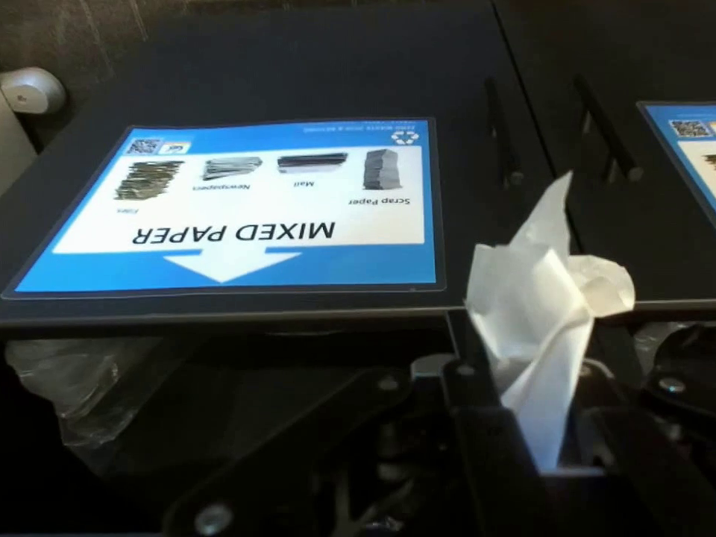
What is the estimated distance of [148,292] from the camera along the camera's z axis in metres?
0.36

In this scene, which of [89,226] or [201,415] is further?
[201,415]

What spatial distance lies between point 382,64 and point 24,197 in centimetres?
36.4

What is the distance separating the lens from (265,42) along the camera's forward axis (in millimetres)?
670

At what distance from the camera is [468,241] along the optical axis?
1.203 ft

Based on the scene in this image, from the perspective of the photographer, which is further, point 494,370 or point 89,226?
point 89,226

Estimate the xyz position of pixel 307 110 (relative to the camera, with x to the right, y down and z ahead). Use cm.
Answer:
(-4.7, -15.0, 52.6)

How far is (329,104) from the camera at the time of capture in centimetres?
53.0

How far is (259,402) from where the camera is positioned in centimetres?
69.0

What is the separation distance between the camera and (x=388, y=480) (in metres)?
0.12

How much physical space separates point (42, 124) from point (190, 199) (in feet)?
2.47

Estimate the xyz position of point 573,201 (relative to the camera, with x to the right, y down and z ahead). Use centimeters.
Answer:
(15.7, -4.9, 38.8)

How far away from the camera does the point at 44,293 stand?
367mm

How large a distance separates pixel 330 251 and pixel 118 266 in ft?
0.47

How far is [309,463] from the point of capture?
95mm

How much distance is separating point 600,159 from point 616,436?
0.38 meters

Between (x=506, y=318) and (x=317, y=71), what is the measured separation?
1.678ft

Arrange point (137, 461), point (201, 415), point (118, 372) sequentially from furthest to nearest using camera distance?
point (201, 415) > point (137, 461) > point (118, 372)

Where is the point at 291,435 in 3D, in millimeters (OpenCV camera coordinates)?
(-12, 31, 103)

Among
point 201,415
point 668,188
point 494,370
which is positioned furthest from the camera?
point 201,415

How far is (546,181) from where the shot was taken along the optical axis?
0.41 metres

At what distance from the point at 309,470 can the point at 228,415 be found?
0.59 metres

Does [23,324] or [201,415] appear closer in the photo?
[23,324]
